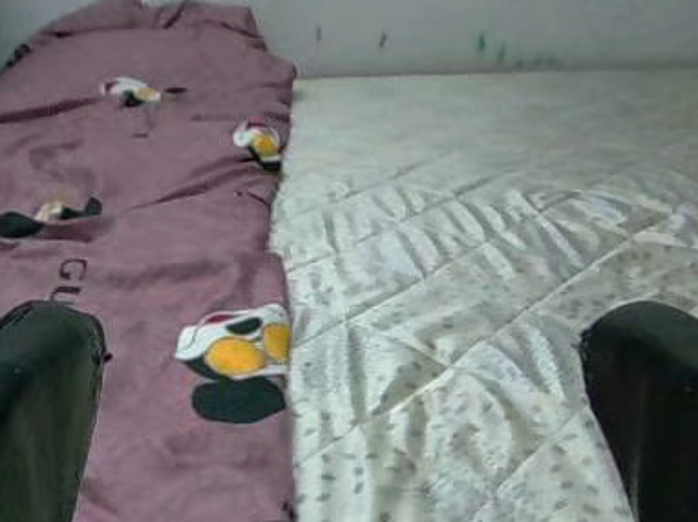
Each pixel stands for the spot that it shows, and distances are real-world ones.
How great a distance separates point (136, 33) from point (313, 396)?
3.142 ft

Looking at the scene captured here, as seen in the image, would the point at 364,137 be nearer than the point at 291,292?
No

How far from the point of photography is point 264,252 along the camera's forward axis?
1.996 ft

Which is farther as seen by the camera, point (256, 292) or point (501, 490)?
point (256, 292)

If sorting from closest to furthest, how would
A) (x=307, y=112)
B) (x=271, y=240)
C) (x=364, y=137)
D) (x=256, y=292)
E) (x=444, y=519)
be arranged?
(x=444, y=519) → (x=256, y=292) → (x=271, y=240) → (x=364, y=137) → (x=307, y=112)

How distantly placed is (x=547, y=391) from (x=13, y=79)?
0.96 meters

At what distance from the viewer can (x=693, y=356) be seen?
8.3cm

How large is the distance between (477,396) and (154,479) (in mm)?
219

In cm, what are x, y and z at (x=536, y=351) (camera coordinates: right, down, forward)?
(13.1, 6.4, 53.5)

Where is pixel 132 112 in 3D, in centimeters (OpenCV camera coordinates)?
(-30.3, -20.7, 102.5)

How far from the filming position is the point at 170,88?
3.720 ft

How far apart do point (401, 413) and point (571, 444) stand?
0.334 feet

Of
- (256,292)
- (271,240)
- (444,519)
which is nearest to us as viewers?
(444,519)

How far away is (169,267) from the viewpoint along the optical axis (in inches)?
22.91

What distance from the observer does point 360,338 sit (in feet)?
1.81

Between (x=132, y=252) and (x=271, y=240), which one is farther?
(x=271, y=240)

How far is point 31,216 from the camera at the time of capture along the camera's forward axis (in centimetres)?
70.7

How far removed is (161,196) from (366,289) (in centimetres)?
25.5

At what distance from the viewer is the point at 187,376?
1.535 ft

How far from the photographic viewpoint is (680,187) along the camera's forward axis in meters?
0.84

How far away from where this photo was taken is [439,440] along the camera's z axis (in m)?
0.45

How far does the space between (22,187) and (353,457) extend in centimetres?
54.5

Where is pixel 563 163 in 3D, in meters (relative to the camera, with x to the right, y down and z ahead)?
(0.254, -0.116, 0.913)
